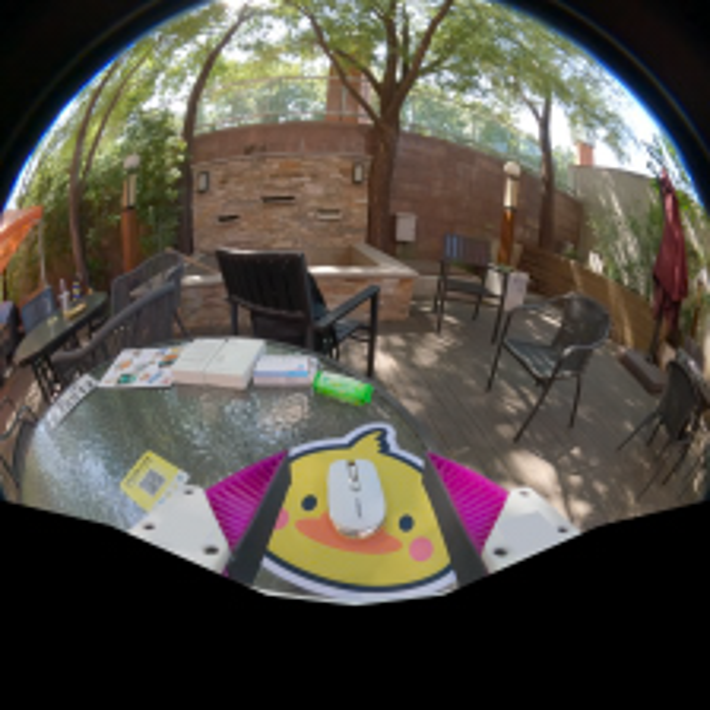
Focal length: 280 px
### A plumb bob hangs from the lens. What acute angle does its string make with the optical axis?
59°.

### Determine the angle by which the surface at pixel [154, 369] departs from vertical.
89°.

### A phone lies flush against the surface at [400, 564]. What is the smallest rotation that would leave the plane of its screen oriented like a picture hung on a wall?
90°.

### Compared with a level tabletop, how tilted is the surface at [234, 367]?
3°.

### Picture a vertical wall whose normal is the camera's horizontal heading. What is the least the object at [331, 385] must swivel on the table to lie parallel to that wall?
20°.

